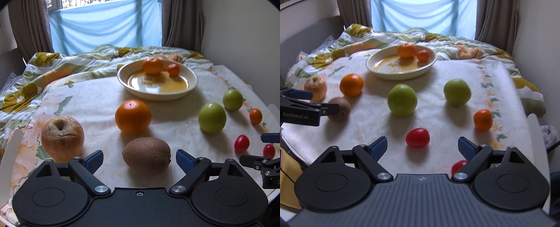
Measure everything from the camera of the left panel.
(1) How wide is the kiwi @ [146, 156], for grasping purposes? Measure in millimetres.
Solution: 60
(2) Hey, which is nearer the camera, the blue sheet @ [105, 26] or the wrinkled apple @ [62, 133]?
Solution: wrinkled apple
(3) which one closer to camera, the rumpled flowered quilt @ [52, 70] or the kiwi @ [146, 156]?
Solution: kiwi
